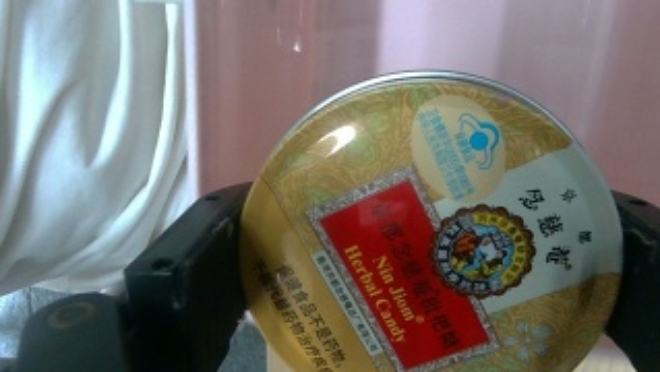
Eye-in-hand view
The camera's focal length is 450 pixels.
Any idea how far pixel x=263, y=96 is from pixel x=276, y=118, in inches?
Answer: 0.5 in
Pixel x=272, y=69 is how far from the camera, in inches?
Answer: 9.1 in
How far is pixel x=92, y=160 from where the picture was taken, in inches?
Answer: 9.7 in
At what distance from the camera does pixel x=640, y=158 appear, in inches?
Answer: 8.5 in
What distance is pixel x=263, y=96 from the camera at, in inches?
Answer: 9.2 in
